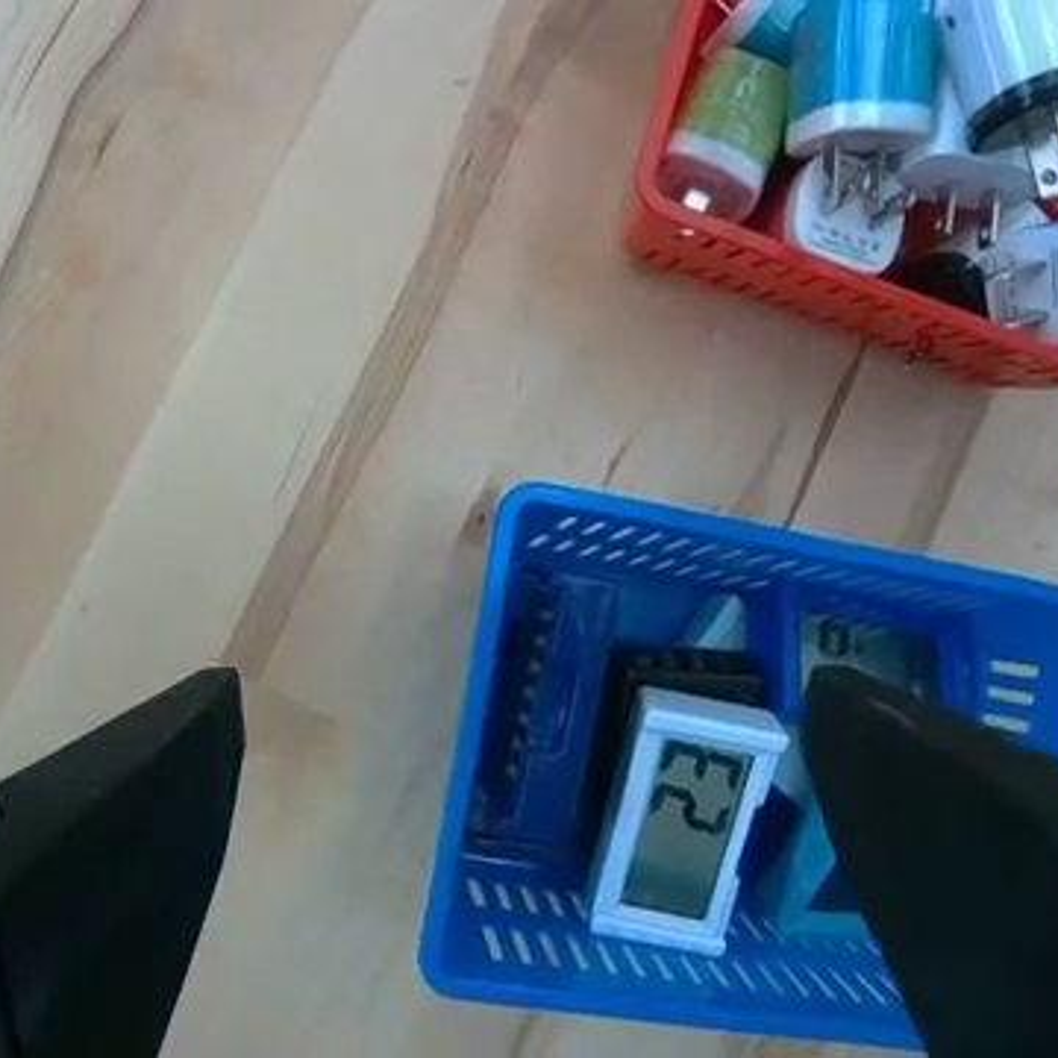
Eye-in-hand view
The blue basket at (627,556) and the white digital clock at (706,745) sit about 53 mm from each other.
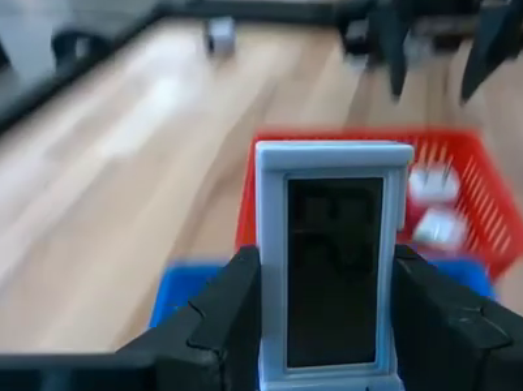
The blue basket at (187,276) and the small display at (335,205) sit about 133 mm from each other.
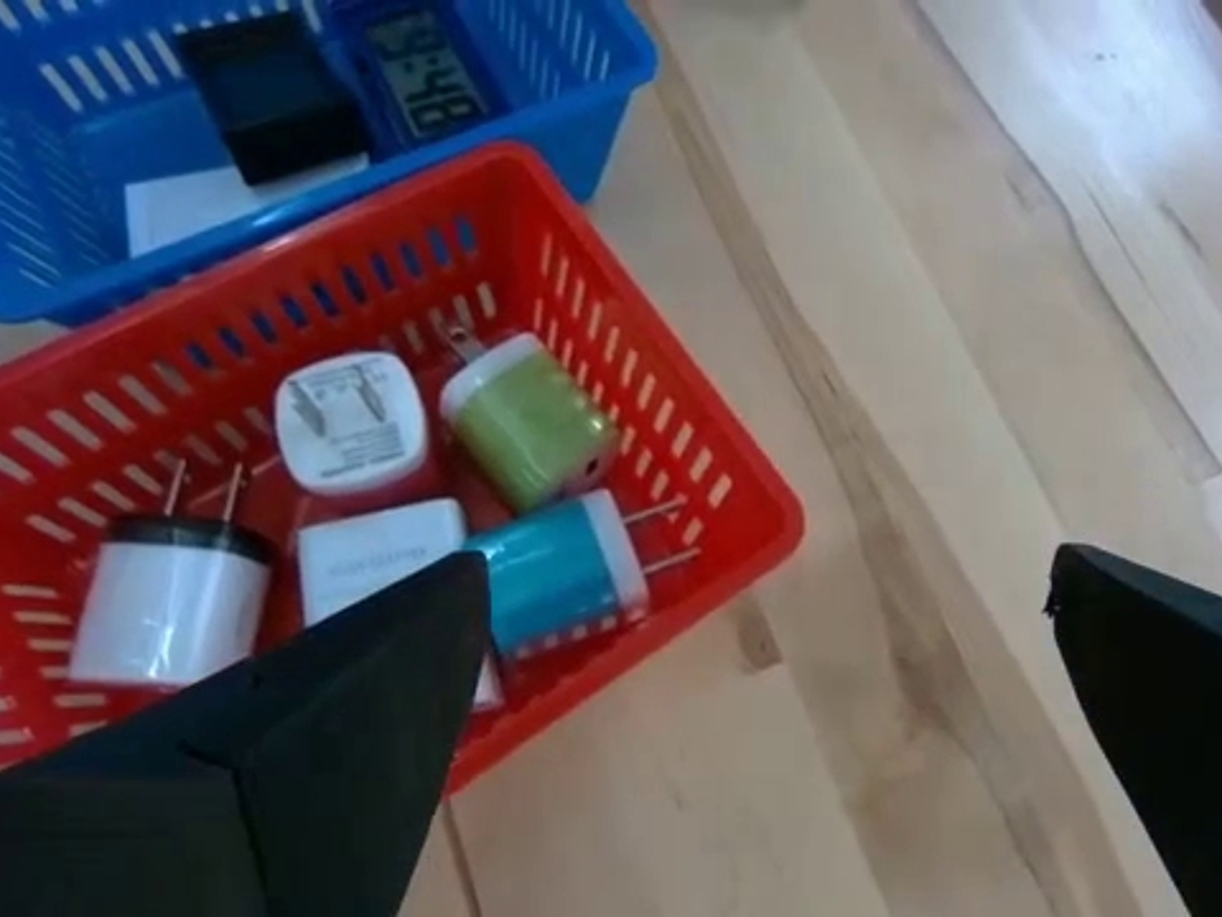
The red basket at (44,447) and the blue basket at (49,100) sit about 118 mm from each other.
